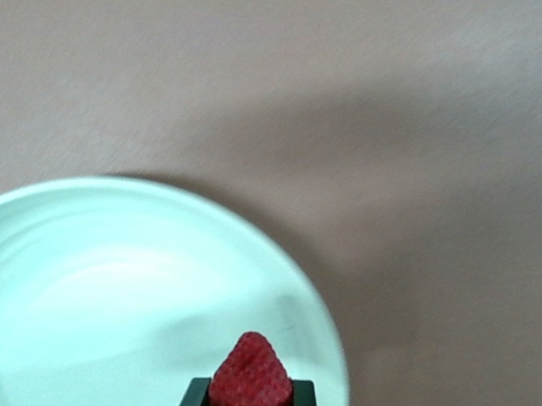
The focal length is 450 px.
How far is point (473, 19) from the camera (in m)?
0.186
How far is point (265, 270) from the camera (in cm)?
19.2
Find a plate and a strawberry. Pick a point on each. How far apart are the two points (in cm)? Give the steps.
Plate: pixel (69, 305), depth ~ 20.0 cm
Strawberry: pixel (250, 389), depth ~ 13.8 cm
Gap across the image ~ 8.7 cm
Depth gap = 20.0 - 13.8 = 6.2 cm
Straight-line distance = sqrt(gap across the image**2 + depth gap**2) = sqrt(8.7**2 + 6.2**2) = 10.7 cm
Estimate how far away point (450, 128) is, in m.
0.196
